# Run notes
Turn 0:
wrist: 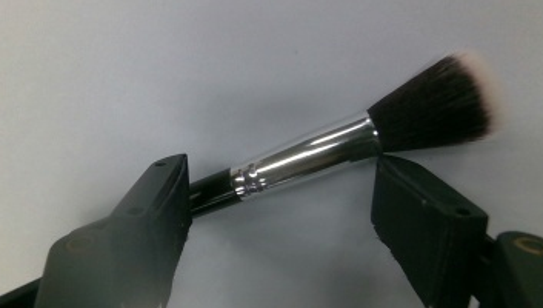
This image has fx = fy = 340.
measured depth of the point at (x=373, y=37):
10.7 centimetres.
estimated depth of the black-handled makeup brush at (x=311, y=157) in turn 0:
10.7 centimetres.
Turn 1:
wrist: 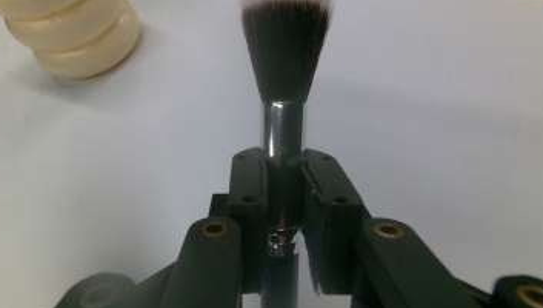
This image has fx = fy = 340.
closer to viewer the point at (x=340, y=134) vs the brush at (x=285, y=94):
The brush at (x=285, y=94).
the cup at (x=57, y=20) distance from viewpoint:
24.9 centimetres.
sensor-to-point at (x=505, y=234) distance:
18.1 centimetres.
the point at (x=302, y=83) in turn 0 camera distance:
11.2 centimetres.
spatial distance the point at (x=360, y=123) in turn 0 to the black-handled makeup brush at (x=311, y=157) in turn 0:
1.9 centimetres.
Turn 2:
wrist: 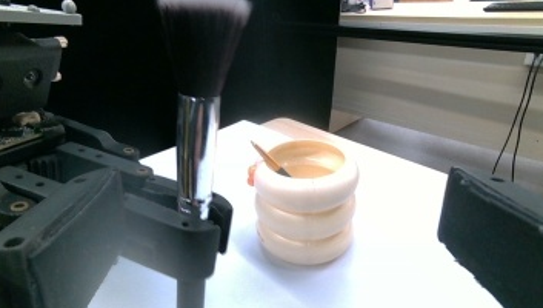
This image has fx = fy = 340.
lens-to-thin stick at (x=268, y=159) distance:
32.5 centimetres.
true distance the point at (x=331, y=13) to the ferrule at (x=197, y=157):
137.1 centimetres.
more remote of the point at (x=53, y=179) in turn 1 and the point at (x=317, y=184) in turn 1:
The point at (x=53, y=179) in turn 1.
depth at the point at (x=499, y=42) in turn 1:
25.4 centimetres.
